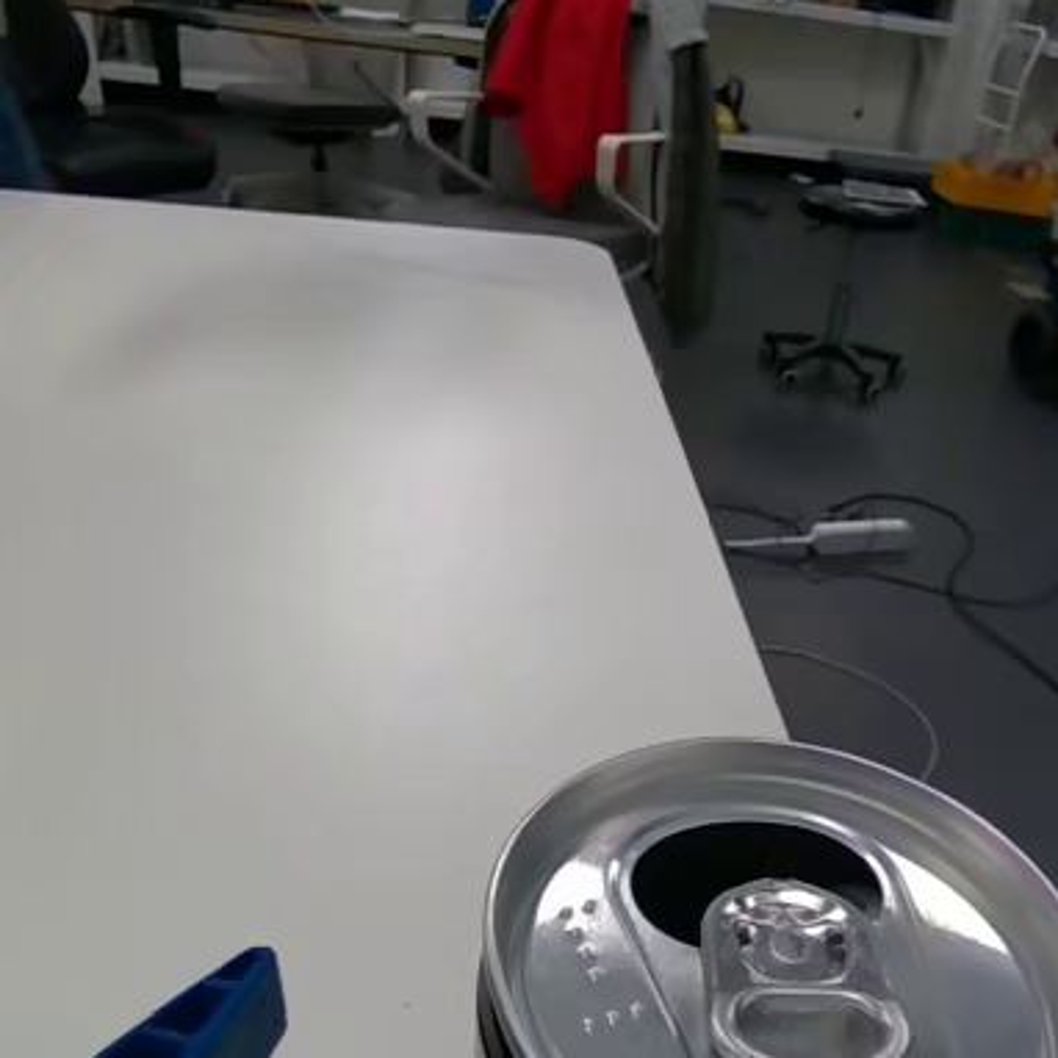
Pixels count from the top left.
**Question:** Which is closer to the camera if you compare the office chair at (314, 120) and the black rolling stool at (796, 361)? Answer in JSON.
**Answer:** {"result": "black rolling stool"}

